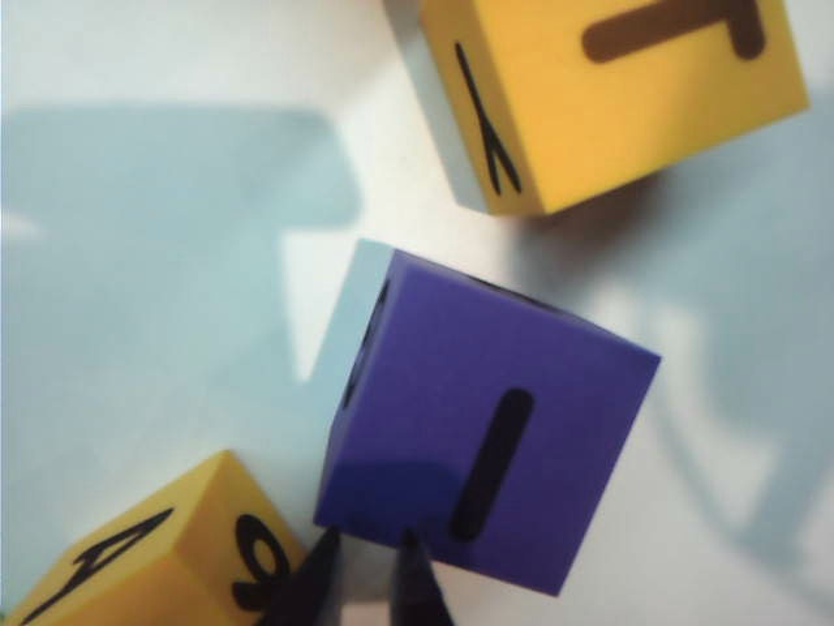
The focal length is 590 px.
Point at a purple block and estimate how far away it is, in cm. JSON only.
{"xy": [490, 404], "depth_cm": 10.7}
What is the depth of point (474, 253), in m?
0.152
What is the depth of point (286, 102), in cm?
14.1
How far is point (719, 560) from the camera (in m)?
0.174
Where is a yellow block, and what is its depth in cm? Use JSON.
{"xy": [577, 98], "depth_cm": 9.9}
